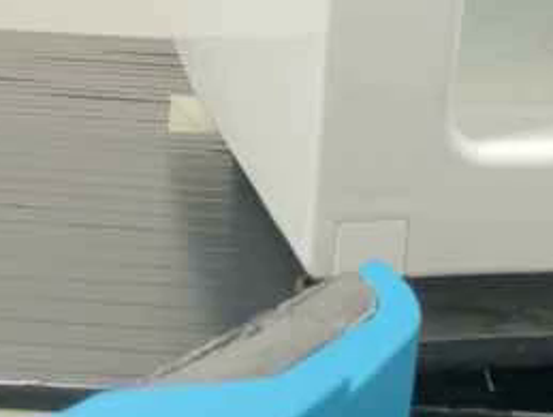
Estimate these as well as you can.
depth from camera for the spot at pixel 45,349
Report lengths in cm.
29.4 centimeters
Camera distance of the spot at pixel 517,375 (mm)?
286 millimeters
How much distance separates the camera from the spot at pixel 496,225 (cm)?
25.5 centimeters
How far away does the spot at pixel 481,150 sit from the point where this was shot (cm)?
24.7 centimeters
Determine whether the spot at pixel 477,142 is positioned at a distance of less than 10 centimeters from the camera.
No
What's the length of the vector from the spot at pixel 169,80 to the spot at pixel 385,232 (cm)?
42.7 centimeters
